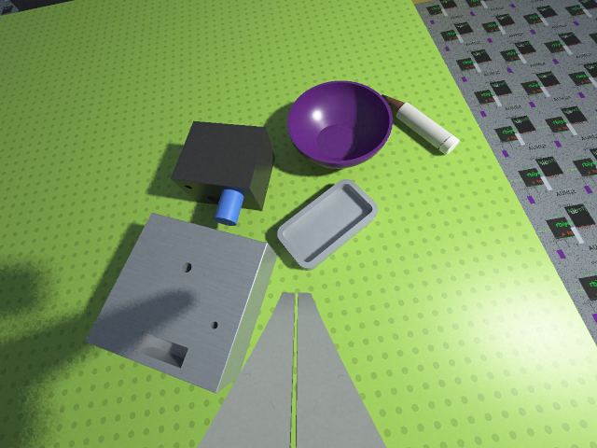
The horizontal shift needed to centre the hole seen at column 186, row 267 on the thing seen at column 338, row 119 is 6.8 in.
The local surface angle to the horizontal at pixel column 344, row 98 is 56°.
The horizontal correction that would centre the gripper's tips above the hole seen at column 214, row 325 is 2.3 in.
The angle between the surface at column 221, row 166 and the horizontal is 0°.
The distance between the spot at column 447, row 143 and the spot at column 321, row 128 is 4.6 in.
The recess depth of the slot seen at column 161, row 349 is 0.7 in.
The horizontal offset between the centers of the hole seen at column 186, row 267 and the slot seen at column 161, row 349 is 2.0 in.
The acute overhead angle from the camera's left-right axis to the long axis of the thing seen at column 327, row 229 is 38°.
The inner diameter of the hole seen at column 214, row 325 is 0.2 in.
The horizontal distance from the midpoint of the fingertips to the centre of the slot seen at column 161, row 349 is 3.7 in.
